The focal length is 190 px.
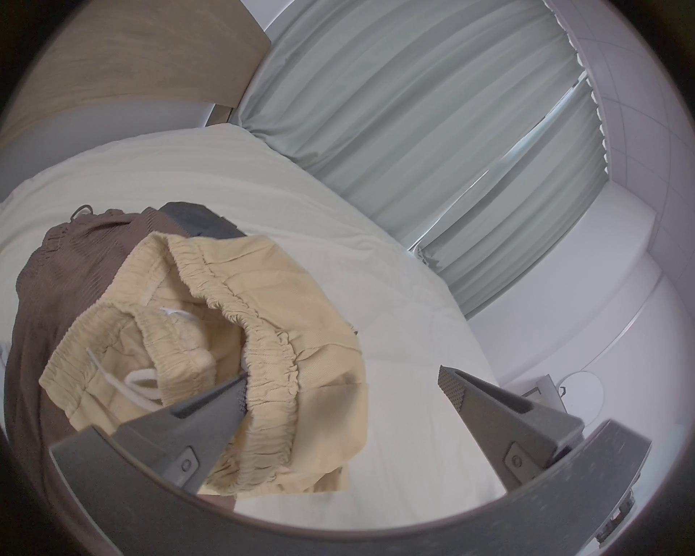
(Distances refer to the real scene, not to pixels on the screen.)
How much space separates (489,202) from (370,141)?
94.4 cm

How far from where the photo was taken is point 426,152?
926mm

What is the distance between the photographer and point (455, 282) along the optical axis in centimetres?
165.0

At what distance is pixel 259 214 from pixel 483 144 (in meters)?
1.359

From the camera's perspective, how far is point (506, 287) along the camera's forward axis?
1.687 meters

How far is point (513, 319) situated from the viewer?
1.585 meters

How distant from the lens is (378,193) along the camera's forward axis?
110.3 centimetres

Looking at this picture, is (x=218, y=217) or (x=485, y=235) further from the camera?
(x=485, y=235)

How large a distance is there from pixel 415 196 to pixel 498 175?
0.649 m

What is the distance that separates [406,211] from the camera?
46.71 inches

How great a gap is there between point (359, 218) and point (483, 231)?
104.1cm

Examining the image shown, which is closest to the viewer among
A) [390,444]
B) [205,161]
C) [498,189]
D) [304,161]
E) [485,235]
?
[390,444]

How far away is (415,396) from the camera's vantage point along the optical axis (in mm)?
346

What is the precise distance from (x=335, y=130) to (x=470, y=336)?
143.0 cm

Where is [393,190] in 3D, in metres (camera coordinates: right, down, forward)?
(0.290, -0.550, 1.089)

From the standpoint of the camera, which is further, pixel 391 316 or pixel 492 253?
pixel 492 253

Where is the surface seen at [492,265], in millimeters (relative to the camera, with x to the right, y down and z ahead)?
(1364, -117, 1496)

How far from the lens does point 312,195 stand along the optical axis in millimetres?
733

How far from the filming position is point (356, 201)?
1.128 meters

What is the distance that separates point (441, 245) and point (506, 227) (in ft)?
2.129

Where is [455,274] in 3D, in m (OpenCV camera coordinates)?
(1.010, -0.039, 1.597)

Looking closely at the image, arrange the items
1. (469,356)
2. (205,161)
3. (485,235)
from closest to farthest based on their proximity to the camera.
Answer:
(205,161)
(469,356)
(485,235)

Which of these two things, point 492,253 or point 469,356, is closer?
point 469,356
